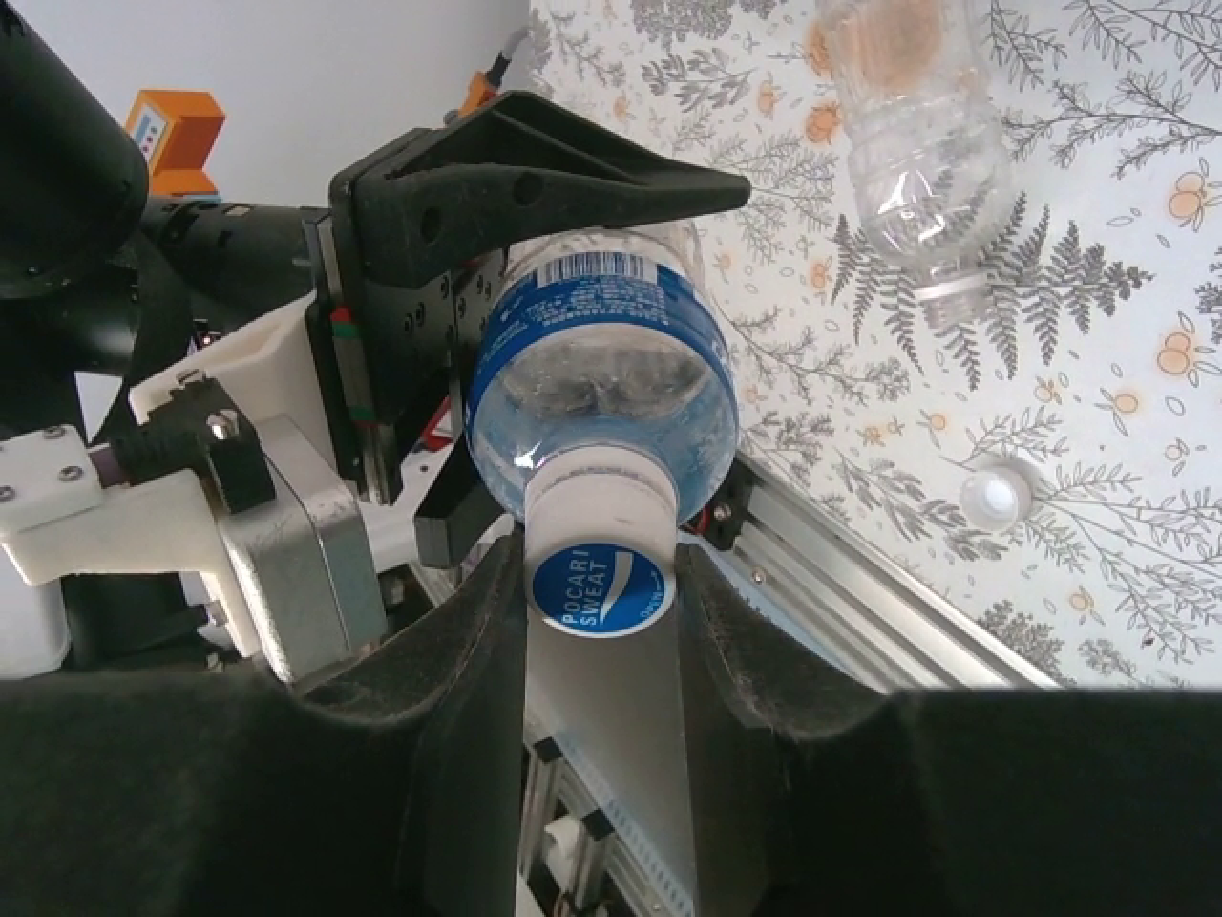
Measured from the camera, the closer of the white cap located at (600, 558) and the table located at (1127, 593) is the white cap.
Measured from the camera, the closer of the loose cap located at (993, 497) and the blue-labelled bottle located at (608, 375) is the blue-labelled bottle.
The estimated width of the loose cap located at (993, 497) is 3 centimeters.
